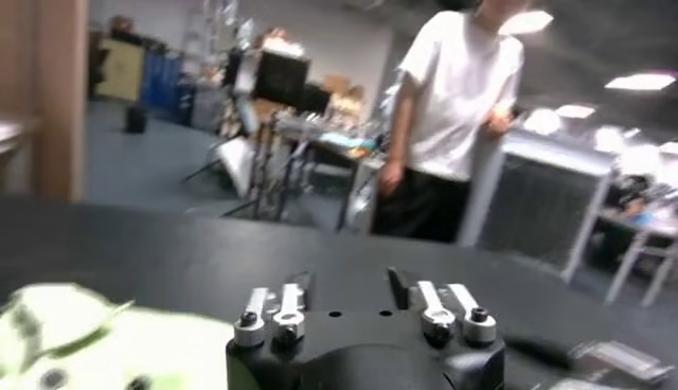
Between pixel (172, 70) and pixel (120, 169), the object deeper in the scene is pixel (172, 70).
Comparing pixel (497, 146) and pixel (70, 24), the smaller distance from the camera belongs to pixel (70, 24).
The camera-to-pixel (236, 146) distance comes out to 3.39 m.
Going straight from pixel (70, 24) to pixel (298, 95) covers 1.45 m.
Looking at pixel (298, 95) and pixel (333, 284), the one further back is pixel (298, 95).
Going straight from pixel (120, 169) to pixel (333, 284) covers 3.32 m.
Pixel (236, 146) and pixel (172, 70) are 4.80 m apart.
